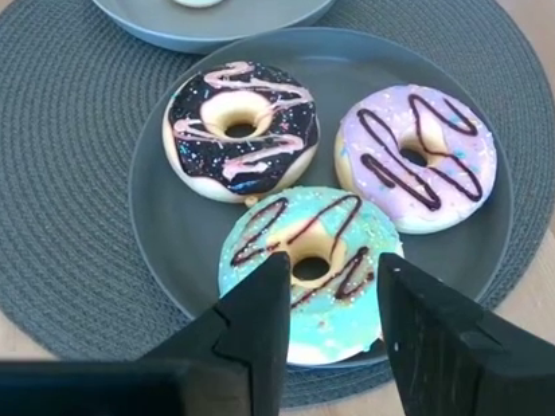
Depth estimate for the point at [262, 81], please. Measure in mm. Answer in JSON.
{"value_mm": 234}

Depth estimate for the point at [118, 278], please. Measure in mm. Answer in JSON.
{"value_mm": 224}

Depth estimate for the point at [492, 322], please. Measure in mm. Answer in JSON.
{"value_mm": 68}

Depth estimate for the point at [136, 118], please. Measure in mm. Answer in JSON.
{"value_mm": 266}

